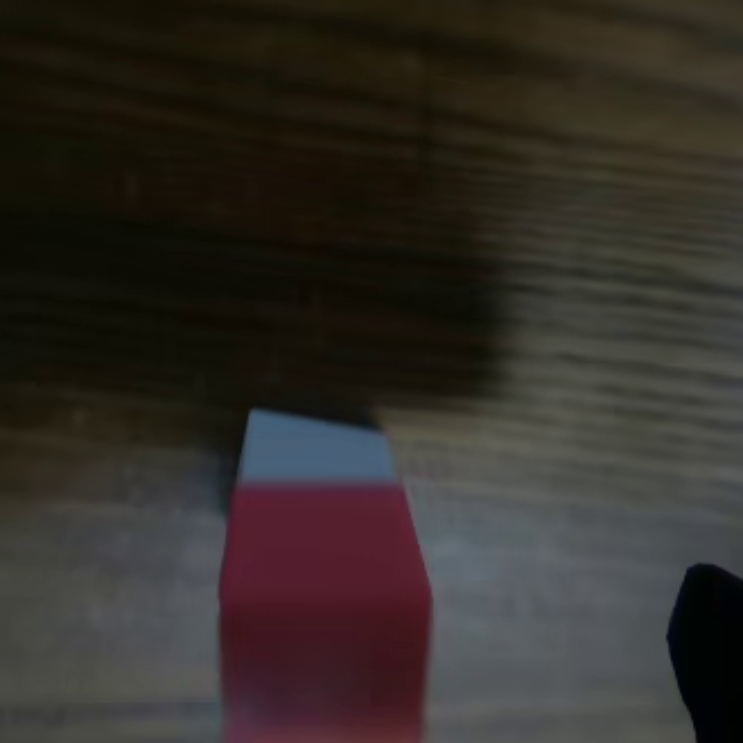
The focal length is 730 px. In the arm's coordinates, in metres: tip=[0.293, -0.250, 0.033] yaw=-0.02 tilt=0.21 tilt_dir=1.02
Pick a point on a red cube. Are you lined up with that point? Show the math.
Red cube: pixel (326, 574)
Spot straight below the gripper: (311, 609)
Gap right in the image ≈ 0.001 m
Gap up in the image ≈ 0.010 m
Image right, in the arm's axes = (cos(yaw), sin(yaw)) = (cos(-0.02), sin(-0.02)) = (1.000, -0.020)
Image up, in the arm's axes = (-sin(yaw), cos(yaw)) = (0.020, 1.000)
Move = gap right · image right + gap up · image up = 0.001 · (1.000, -0.020) + 0.010 · (0.020, 1.000) = (0.001, 0.010) m
New position = tip + move = (0.293, -0.250) + (0.001, 0.010) = (0.294, -0.240) m
Distance to move = √(0.001² + 0.010²) = 0.010 m
Lined up (within 0.02 m)? 0.010 < 0.02, so yes
